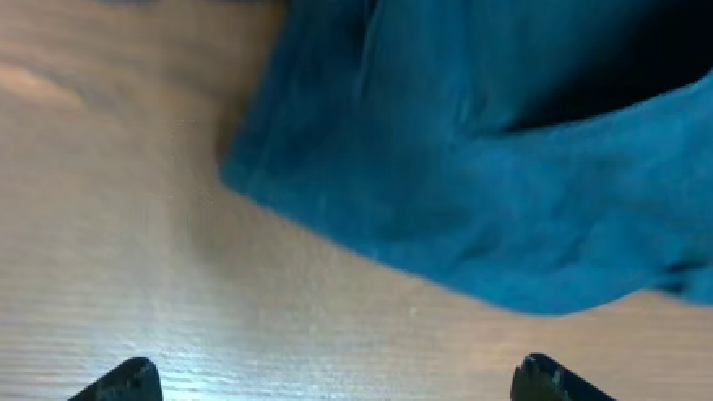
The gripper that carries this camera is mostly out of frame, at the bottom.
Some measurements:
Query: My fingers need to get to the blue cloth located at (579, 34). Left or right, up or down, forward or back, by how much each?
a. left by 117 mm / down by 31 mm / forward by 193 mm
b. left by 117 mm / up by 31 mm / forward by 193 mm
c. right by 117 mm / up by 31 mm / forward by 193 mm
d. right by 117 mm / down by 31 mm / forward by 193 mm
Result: c. right by 117 mm / up by 31 mm / forward by 193 mm
